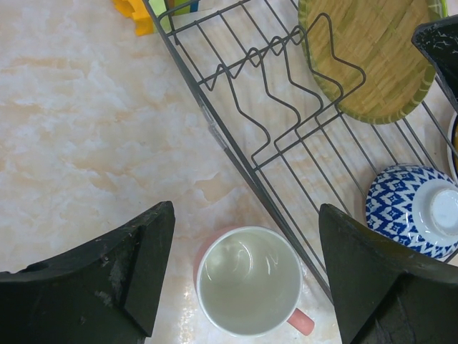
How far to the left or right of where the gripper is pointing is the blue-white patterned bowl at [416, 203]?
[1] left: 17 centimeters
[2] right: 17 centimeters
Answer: 2
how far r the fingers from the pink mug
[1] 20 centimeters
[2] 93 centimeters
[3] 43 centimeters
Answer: 1
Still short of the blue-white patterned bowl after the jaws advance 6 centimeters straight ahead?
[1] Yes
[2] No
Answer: 1
